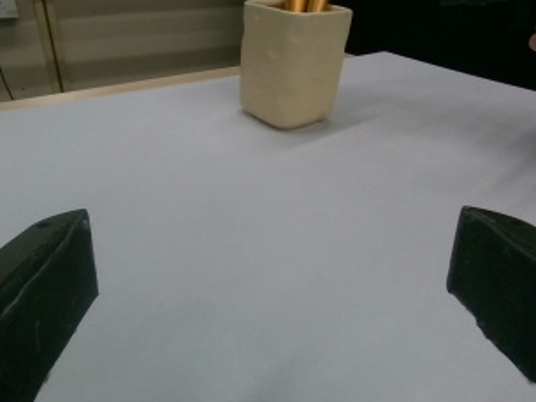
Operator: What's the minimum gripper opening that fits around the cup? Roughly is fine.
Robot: 96 mm
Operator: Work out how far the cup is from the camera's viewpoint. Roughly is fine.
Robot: 328 mm
